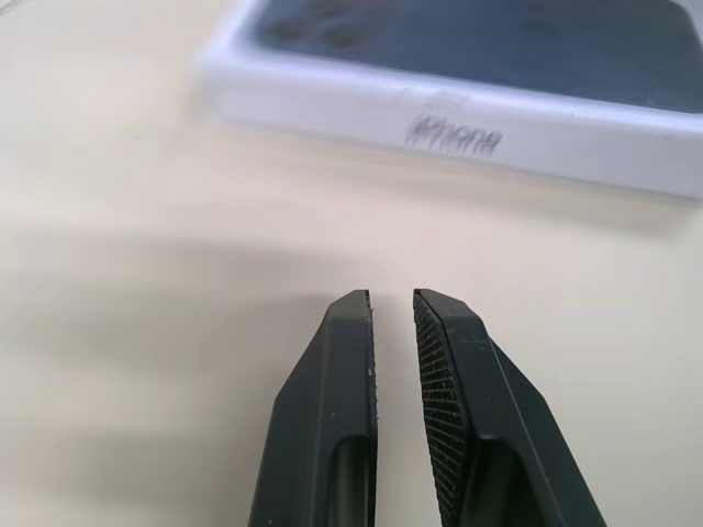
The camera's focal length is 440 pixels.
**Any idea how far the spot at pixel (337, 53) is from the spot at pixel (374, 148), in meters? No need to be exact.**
About 0.03 m apart.

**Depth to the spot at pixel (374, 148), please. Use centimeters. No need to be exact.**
13 cm, roughly.

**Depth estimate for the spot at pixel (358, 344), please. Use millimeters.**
Maybe 71 mm.

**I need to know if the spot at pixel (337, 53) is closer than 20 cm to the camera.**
Yes

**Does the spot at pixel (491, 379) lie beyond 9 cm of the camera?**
No

